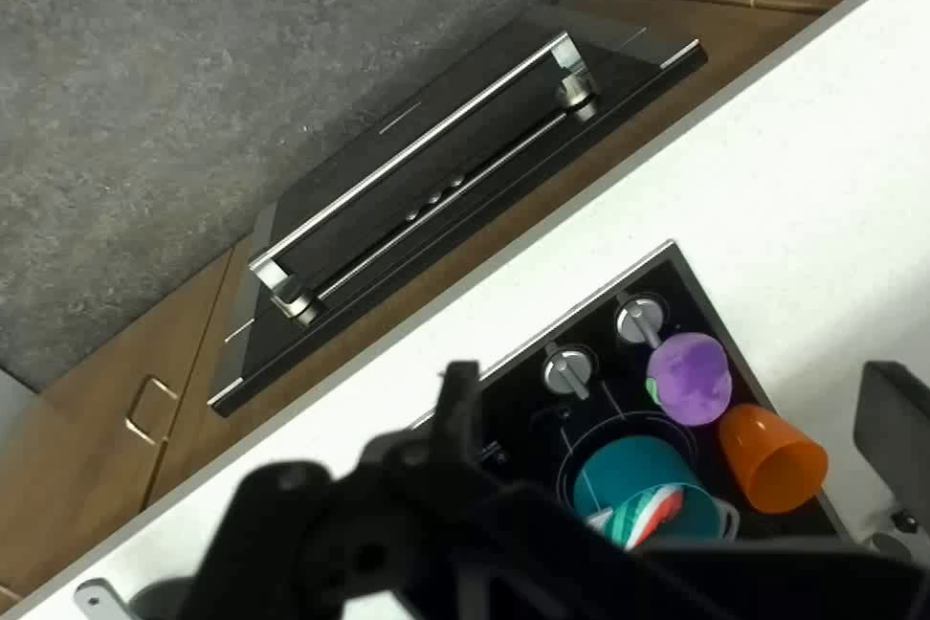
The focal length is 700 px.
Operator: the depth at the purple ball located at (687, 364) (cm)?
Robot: It's roughly 55.2 cm from the lens.
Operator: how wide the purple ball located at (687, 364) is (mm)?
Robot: Around 62 mm across.
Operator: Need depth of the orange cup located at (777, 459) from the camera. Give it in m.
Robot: Estimated at 0.617 m.
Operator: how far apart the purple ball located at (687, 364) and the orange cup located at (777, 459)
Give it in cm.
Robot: Approximately 14.5 cm.
